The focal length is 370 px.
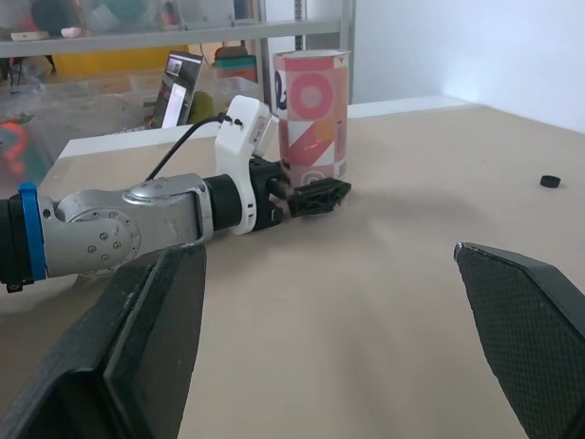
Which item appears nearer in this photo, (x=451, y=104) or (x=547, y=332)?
(x=547, y=332)

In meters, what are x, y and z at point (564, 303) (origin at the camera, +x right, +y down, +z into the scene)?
(0.049, 0.015, 0.065)

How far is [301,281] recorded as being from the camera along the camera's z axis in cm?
28.9

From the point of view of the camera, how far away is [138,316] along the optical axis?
2.42 inches

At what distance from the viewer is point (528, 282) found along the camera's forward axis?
0.072 metres

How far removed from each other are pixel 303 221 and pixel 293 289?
104 mm

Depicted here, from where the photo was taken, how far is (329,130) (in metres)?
0.348

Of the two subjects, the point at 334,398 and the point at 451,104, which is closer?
the point at 334,398

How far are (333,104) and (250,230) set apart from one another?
0.456 feet

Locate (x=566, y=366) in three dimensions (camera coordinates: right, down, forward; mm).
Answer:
(46, 25, 62)

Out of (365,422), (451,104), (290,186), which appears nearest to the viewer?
(365,422)

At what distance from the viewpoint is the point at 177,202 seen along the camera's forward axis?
11.76 inches

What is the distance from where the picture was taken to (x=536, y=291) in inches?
2.74

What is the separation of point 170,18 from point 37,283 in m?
0.888

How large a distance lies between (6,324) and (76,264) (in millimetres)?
65

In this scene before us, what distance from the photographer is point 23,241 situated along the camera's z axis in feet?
0.804

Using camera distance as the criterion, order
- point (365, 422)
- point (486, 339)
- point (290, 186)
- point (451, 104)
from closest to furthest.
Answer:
1. point (486, 339)
2. point (365, 422)
3. point (290, 186)
4. point (451, 104)

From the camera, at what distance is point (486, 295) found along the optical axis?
0.087 metres

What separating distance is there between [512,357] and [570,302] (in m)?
0.018

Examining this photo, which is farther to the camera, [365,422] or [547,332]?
[365,422]

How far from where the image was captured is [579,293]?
6.8cm

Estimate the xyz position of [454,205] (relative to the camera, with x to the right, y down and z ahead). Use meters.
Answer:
(0.169, -0.014, 0.387)

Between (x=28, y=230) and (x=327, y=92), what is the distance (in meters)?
0.254
